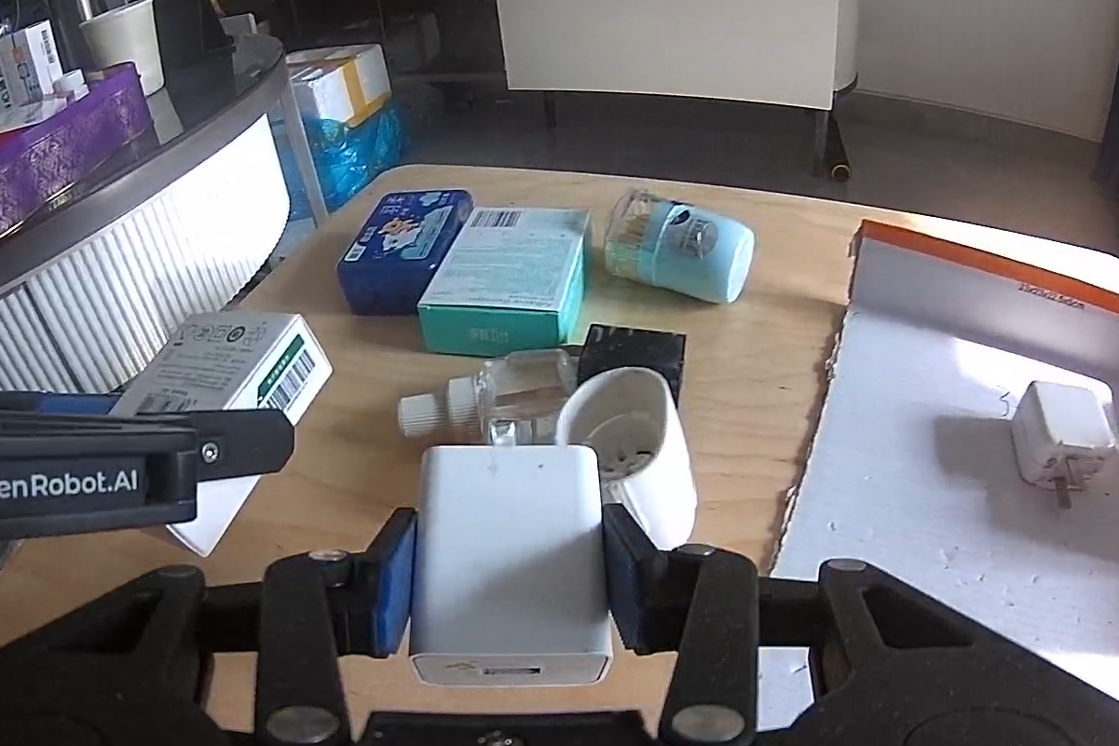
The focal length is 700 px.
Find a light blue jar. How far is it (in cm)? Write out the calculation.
Position in the image: (683, 250)
Edge pixels: (664, 290), (691, 204)
Apparent size = √((691 − 664)² + (290 − 204)²) = 90 px
True size ≈ 4.5 cm
Depth = focal length × true size / apparent size = 700 × 4.5 / 90 = 35.0 cm
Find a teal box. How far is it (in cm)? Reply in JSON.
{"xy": [511, 278], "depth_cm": 33.1}
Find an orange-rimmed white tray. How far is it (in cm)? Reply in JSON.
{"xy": [967, 524], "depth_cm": 21.8}
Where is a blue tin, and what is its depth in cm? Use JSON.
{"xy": [403, 250], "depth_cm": 36.3}
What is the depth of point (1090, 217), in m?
1.026
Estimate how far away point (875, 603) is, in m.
0.080
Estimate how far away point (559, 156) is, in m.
1.381
